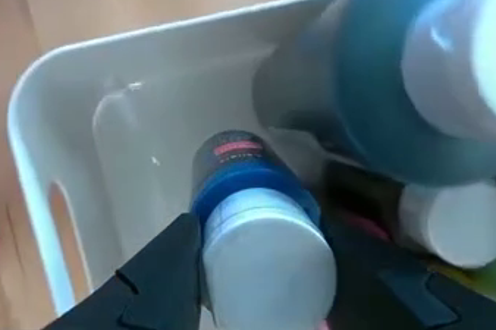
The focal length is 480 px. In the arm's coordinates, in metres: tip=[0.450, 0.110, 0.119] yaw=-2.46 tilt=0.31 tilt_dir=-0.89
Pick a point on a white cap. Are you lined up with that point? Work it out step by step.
White cap: pixel (264, 248)
Spot straight below the gripper: (271, 236)
Offset right in the picture ≈ -0.003 m
Offset up in the picture ≈ 0.003 m
Picture right, in the arm's axes = (cos(yaw), sin(yaw)) = (cos(-2.46), sin(-2.46)) = (-0.777, -0.630)
Picture up, in the arm's axes = (-sin(yaw), cos(yaw)) = (0.630, -0.777)
Move = offset right · picture right + offset up · picture up = -0.003 · (-0.777, -0.630) + 0.003 · (0.630, -0.777) = (0.004, 0.000) m
New position = tip + move = (0.450, 0.110) + (0.004, 0.000) = (0.454, 0.110) m
Distance to move = √(0.004² + 0.000²) = 0.004 m
Lined up (within 0.02 m)? 0.004 < 0.02, so yes
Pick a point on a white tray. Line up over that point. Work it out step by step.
White tray: pixel (52, 129)
Spot straight below the gripper: (271, 236)
Offset right in the picture ≈ -0.073 m
Offset up in the picture ≈ 0.024 m
Picture right, in the arm's axes = (cos(yaw), sin(yaw)) = (cos(-2.46), sin(-2.46)) = (-0.777, -0.630)
Picture up, in the arm's axes = (-sin(yaw), cos(yaw)) = (0.630, -0.777)
Move = offset right · picture right + offset up · picture up = -0.073 · (-0.777, -0.630) + 0.024 · (0.630, -0.777) = (0.072, 0.027) m
New position = tip + move = (0.450, 0.110) + (0.072, 0.027) = (0.522, 0.137) m
Distance to move = √(0.072² + 0.027²) = 0.077 m
Lined up already (within 0.02 m)? 0.077 ≥ 0.02, so no
